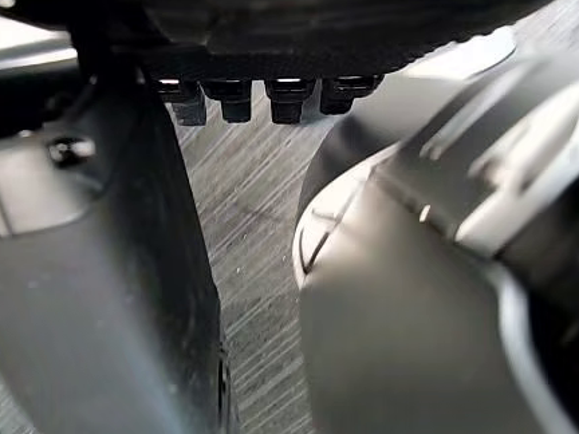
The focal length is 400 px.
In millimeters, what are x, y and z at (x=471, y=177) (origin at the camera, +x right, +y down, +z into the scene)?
(63, -14, 150)

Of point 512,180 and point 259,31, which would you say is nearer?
point 259,31

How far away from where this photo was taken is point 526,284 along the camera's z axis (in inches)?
4.92

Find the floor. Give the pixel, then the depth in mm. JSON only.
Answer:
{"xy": [262, 192], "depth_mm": 617}

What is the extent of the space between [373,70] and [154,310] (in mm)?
69

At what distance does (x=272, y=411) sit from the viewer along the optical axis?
2.345 feet

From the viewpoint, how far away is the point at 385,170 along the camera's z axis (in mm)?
180

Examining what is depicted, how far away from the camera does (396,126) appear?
0.702 feet

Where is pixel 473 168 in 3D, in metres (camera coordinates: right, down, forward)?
(0.066, -0.018, 0.152)

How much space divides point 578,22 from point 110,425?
0.665 meters

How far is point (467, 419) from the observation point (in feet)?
0.302

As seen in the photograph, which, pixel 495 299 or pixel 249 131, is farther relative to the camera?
pixel 249 131

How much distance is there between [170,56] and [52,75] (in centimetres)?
2.6

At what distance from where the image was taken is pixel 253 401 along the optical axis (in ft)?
2.337

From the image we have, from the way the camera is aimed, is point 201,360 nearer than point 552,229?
Yes

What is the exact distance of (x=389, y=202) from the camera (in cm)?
16.1

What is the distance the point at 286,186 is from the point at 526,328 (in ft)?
1.694

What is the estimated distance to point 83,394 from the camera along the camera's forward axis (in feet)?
0.168
